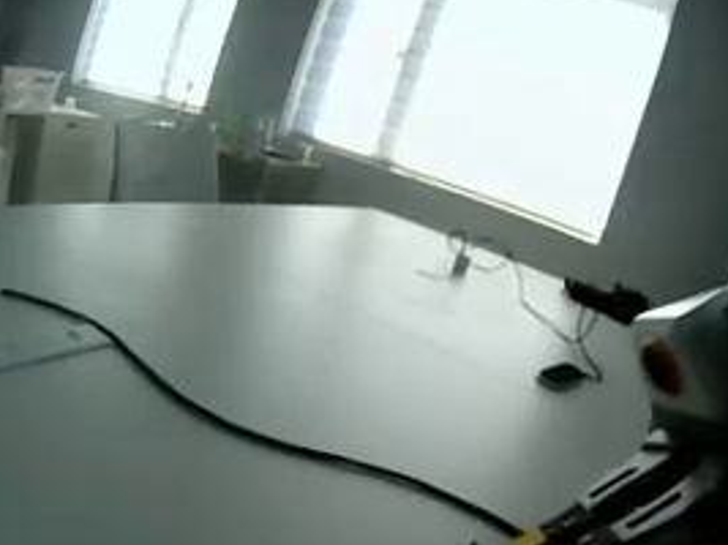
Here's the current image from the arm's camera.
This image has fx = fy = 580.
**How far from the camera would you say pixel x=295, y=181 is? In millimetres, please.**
I'd estimate 2787 millimetres.

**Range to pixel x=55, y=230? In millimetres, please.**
Depth: 958 millimetres.

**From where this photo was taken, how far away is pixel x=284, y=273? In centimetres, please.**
The depth is 108 centimetres.

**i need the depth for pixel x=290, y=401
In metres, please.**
Estimated at 0.61 metres.

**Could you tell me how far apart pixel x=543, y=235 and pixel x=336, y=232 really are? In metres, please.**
Straight line: 1.11 metres.

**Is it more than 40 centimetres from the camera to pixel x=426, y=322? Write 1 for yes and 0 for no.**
1

